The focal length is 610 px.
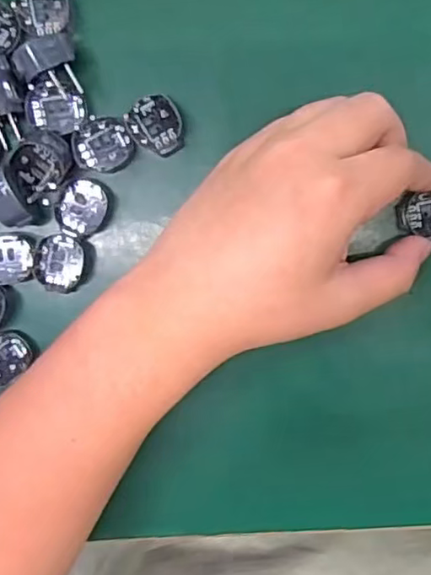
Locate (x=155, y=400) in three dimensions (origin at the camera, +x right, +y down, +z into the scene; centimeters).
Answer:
(-2.5, 4.9, 26.3)

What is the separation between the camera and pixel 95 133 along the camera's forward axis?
0.30m

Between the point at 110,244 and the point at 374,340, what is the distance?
0.15 m

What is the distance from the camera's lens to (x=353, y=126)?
0.808ft

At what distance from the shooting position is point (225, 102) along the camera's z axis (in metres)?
0.30

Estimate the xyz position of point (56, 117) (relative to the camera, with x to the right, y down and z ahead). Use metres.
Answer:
(-0.076, -0.082, 0.302)

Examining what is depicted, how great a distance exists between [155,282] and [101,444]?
0.07 meters

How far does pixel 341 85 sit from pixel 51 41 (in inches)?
5.52

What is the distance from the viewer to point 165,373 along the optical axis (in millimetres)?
256

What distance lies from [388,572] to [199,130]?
0.862ft

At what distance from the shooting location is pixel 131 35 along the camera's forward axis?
0.988ft

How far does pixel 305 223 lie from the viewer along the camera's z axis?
235mm

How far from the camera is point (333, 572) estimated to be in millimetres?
334

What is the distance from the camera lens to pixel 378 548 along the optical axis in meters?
0.36

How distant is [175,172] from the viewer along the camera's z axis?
31.0 cm

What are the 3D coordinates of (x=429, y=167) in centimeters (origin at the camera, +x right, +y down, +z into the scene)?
(9.9, -5.5, 27.6)

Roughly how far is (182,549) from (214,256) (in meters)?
0.22
